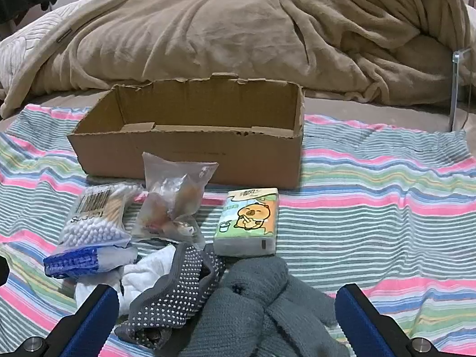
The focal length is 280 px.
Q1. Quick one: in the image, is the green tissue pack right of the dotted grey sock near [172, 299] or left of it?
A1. right

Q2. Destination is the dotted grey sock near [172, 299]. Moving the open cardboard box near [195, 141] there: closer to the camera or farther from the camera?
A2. closer

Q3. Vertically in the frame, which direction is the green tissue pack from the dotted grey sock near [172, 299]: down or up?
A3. up

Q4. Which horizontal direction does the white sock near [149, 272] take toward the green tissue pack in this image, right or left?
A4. right

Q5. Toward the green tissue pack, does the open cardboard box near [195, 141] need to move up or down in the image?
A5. down

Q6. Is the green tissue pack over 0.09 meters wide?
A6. no

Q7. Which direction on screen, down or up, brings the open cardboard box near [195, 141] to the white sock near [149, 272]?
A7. down

